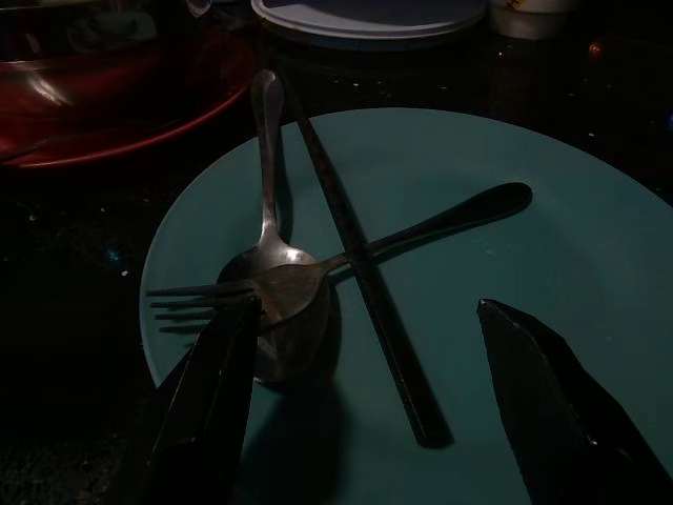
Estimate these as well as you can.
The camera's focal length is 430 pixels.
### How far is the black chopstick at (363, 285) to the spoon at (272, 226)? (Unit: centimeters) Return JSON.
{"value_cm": 4.7}

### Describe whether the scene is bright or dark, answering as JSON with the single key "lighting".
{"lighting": "dark"}

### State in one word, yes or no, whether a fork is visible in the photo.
Yes

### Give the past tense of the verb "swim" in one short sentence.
The past tense of "swim" is "swam".

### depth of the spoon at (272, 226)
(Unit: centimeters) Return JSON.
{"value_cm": 17.2}

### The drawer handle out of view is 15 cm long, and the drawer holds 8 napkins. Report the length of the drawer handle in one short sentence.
The drawer handle is 15 cm long.

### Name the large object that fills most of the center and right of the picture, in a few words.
A teal plate

